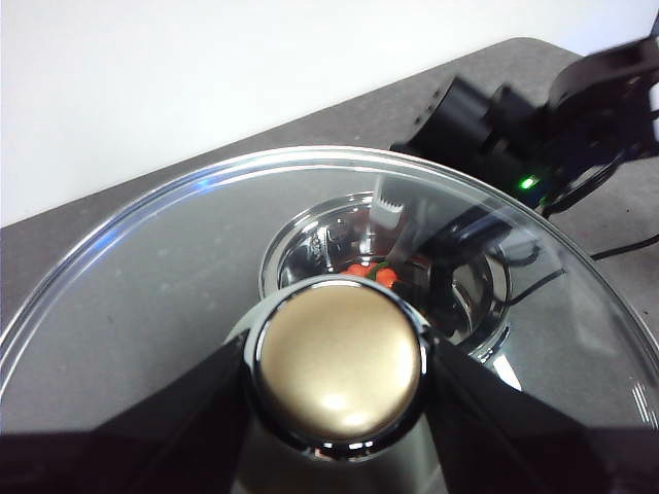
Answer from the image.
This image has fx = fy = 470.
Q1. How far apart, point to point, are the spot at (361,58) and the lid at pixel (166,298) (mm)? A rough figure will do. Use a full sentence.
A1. As the crow flies, the spot at (361,58) to the lid at pixel (166,298) is 623 millimetres.

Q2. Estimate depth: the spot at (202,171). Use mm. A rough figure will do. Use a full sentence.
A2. From the lens, the spot at (202,171) is about 227 millimetres away.

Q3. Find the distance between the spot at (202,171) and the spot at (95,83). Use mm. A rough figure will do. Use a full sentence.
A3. The estimated distance from the spot at (95,83) to the spot at (202,171) is 579 millimetres.

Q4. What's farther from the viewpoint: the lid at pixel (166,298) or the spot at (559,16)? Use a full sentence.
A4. Between the lid at pixel (166,298) and the spot at (559,16), the object deeper in the scene is the spot at (559,16).

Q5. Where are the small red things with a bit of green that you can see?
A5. in the metal bowl

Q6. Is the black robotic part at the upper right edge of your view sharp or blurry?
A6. blurry

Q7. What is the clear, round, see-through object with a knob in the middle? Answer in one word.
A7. lid

